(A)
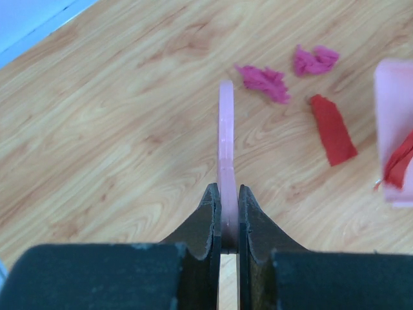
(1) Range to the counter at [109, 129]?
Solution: 0.443 m
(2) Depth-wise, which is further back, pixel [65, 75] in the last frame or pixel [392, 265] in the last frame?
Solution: pixel [65, 75] in the last frame
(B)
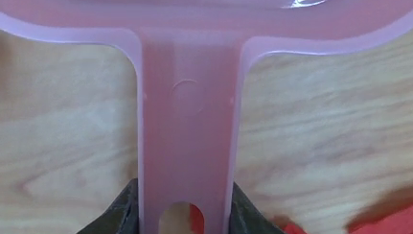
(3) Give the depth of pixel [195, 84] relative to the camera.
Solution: 0.111 m
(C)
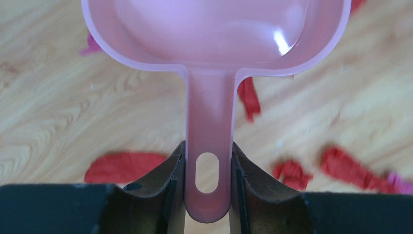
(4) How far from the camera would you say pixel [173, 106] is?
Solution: 0.257 m
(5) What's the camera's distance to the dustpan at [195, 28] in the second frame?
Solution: 0.116 m
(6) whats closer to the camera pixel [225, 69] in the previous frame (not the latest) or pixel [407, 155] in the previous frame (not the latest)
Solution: pixel [225, 69] in the previous frame (not the latest)
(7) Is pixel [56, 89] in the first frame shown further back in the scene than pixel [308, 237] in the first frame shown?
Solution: yes
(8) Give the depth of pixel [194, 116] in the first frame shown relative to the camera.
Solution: 0.430 m
